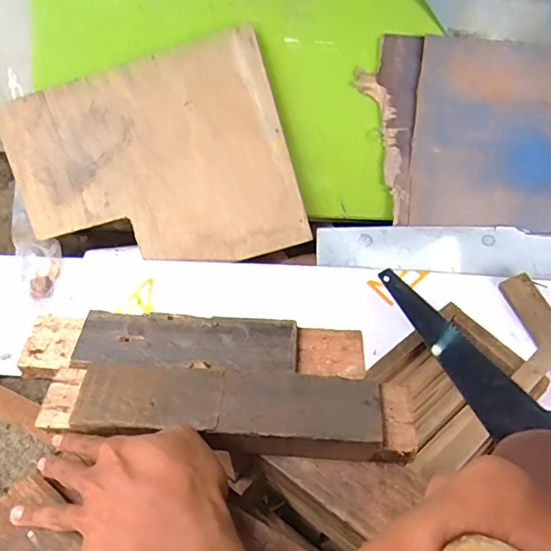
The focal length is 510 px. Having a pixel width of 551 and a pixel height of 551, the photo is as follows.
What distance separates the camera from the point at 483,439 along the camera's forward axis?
2.341ft

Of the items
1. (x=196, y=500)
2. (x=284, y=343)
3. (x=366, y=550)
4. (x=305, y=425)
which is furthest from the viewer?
(x=284, y=343)

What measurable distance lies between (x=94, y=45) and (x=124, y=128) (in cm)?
17.2

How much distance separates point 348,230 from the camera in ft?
3.17

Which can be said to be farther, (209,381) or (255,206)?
(255,206)

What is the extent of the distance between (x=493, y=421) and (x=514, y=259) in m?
0.35

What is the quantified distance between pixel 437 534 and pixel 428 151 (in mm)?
884

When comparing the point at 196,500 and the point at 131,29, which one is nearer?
the point at 196,500

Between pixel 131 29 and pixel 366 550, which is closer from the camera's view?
pixel 366 550

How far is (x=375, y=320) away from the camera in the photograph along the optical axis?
0.89 metres

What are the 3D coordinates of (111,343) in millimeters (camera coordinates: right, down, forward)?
(-146, 60, 457)

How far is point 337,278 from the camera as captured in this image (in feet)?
3.07

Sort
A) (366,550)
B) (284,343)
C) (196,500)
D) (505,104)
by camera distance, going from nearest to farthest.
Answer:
(366,550), (196,500), (284,343), (505,104)

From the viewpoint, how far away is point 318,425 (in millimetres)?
398

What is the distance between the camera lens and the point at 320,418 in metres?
0.40

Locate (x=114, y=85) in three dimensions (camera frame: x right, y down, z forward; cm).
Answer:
(-29.0, -34.2, 91.5)

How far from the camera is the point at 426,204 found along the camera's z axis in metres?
0.95

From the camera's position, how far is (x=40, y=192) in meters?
0.97

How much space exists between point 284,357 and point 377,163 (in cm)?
62.4

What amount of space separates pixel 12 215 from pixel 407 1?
0.91m

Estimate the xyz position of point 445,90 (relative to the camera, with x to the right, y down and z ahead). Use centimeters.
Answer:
(30.8, -33.5, 91.7)

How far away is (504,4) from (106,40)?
71.5 centimetres

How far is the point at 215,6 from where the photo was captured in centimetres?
92.7
